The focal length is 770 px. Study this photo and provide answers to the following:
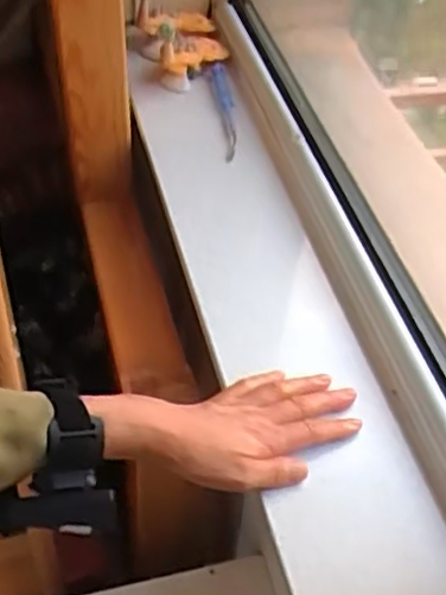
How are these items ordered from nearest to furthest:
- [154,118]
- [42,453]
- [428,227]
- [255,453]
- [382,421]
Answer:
1. [42,453]
2. [255,453]
3. [382,421]
4. [428,227]
5. [154,118]

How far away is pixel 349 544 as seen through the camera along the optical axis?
538 millimetres

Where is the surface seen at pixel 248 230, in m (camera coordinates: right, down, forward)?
(0.029, -0.073, 0.851)

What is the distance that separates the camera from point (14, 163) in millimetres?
1528

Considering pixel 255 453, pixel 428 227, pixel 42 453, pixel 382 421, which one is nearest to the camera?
pixel 42 453

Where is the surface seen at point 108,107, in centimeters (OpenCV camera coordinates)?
(-11.9, -19.7, 81.7)

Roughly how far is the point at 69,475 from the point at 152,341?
0.295 meters

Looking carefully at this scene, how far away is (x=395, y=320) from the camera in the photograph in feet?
2.082

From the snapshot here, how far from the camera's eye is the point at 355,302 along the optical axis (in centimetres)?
69.3

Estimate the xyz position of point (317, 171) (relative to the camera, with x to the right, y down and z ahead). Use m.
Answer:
(0.094, -0.124, 0.764)

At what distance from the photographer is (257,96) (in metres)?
0.853

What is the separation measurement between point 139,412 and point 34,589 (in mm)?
368

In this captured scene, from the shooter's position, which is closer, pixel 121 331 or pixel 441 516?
pixel 441 516

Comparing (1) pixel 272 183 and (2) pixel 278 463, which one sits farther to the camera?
(1) pixel 272 183

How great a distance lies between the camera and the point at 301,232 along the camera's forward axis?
78.0cm

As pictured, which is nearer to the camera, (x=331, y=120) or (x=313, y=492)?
(x=313, y=492)

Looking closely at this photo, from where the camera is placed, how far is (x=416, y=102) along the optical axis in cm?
137.9

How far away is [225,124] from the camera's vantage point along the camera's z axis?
0.858m

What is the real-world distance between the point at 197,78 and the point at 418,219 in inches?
12.08

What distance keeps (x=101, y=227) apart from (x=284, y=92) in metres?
0.255

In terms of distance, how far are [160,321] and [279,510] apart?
309 millimetres

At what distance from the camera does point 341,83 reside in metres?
0.912

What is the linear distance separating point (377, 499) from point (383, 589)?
0.230ft
